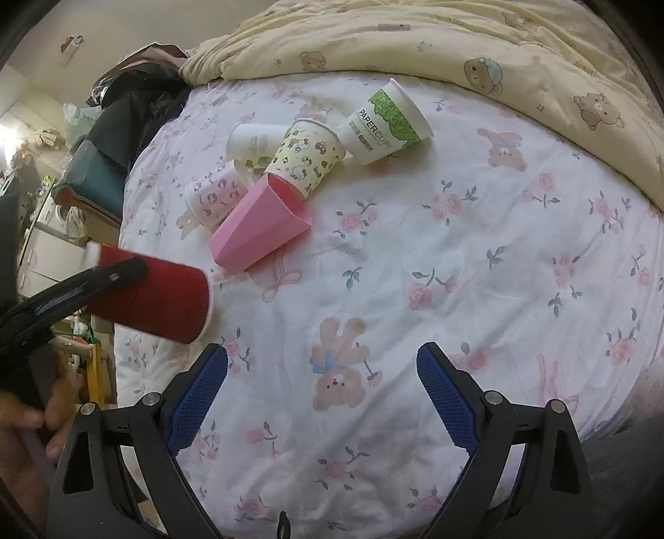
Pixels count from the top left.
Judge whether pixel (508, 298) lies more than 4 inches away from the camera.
yes

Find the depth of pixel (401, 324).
0.191 meters

